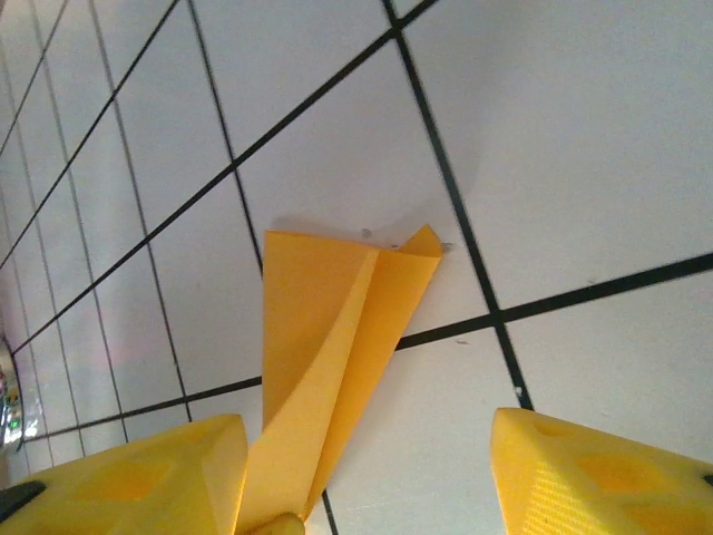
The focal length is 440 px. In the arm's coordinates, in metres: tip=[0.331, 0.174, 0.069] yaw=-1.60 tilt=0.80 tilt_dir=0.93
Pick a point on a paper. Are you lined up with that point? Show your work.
Paper: pixel (340, 298)
Spot straight below the gripper: (484, 375)
Error right in the image ≈ -0.056 m
Error up in the image ≈ 0.021 m
Image right, in the arm's axes = (cos(yaw), sin(yaw)) = (cos(-1.60), sin(-1.60)) = (-0.029, -1.000)
Image up, in the arm's axes = (-sin(yaw), cos(yaw)) = (1.000, -0.029)
Move = error right × image right + error up × image up = -0.056 × (-0.029, -1.000) + 0.021 × (1.000, -0.029) = (0.023, 0.055) m
Target = tip + move = (0.331, 0.174) + (0.023, 0.055) = (0.354, 0.229) m
Distance to move = √(0.023² + 0.055²) = 0.060 m
Lined up (within 0.02 m)? 0.060 ≥ 0.02, so no
